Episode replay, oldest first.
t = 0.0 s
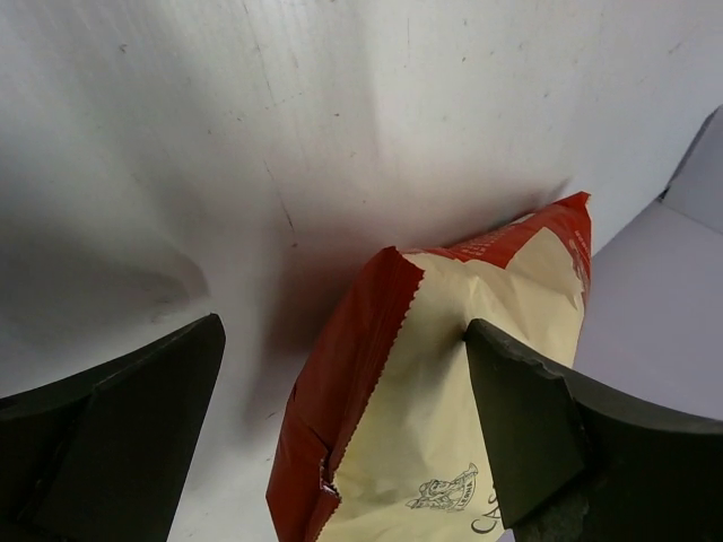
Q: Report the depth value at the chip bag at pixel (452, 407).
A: about 153 mm
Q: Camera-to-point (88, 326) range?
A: about 134 mm
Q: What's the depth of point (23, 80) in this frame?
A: about 89 mm
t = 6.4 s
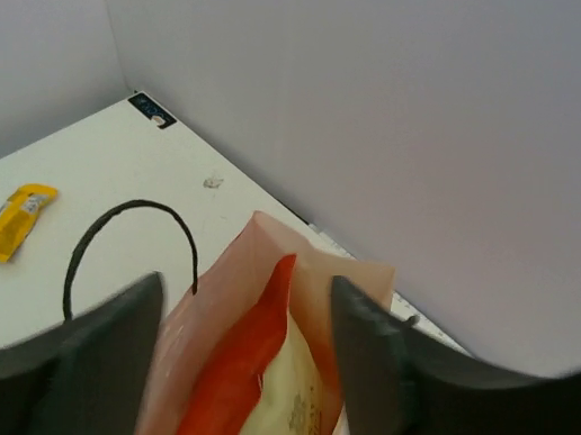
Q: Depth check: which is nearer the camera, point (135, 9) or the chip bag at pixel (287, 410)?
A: the chip bag at pixel (287, 410)
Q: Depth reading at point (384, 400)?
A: about 88 mm
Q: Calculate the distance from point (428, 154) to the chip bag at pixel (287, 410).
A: about 296 mm
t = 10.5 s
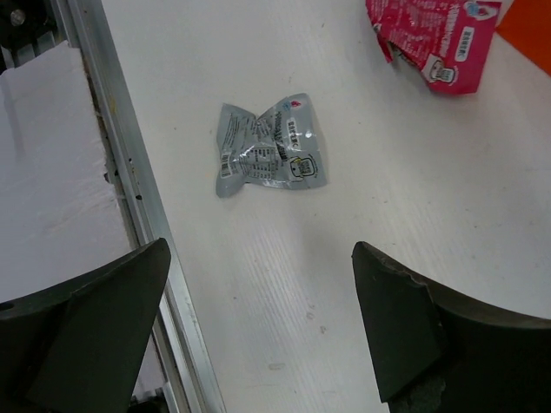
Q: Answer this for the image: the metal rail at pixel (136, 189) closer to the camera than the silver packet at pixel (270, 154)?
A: no
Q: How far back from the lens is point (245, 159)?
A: about 287 mm
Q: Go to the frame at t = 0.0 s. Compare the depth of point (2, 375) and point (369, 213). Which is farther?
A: point (369, 213)
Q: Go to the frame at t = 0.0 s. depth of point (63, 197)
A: about 107 mm
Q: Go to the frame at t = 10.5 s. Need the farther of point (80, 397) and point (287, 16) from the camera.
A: point (287, 16)
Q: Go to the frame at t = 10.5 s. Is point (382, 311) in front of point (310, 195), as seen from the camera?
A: yes
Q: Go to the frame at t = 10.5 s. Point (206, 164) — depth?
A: about 319 mm
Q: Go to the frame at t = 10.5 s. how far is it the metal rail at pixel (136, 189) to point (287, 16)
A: about 220 mm
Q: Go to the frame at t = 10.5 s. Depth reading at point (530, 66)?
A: about 262 mm
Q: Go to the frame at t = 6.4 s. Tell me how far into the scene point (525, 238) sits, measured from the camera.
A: about 422 mm
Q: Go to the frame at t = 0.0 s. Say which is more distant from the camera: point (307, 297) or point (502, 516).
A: point (307, 297)
